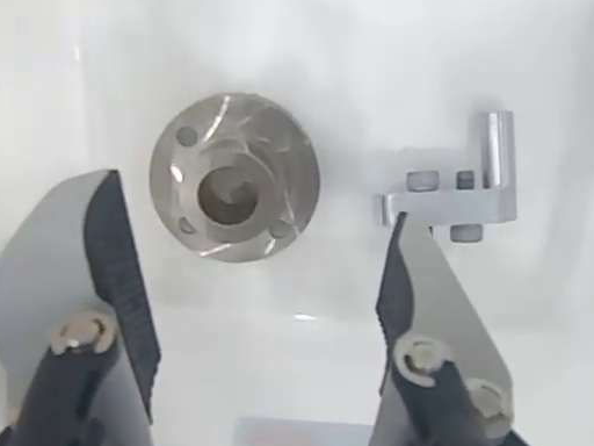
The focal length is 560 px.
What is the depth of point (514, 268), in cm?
19.2
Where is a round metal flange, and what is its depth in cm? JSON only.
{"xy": [233, 171], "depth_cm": 17.3}
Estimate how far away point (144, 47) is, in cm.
17.5
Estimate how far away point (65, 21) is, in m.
0.172
